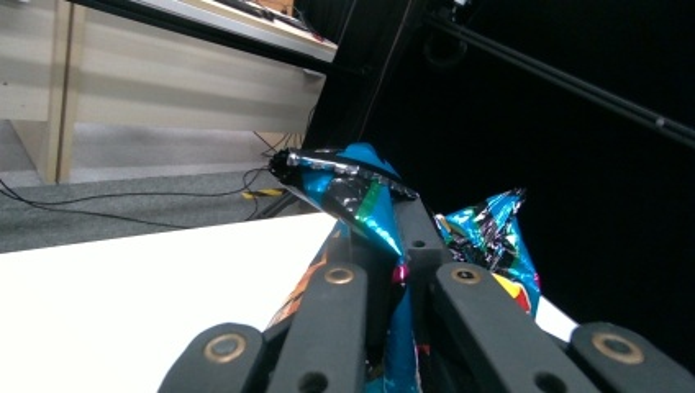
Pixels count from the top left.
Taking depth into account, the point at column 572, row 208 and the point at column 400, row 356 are 50.3 inches apart.
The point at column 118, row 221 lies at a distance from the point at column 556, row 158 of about 59.7 inches.
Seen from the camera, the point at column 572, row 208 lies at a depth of 44.9 inches.
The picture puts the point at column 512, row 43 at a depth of 49.0 inches.
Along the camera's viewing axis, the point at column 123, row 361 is 9.0 inches out.
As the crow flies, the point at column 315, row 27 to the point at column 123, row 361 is 77.8 inches.
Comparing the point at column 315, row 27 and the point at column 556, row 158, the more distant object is the point at column 315, row 27.
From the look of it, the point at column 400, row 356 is 3.2 inches from the camera.
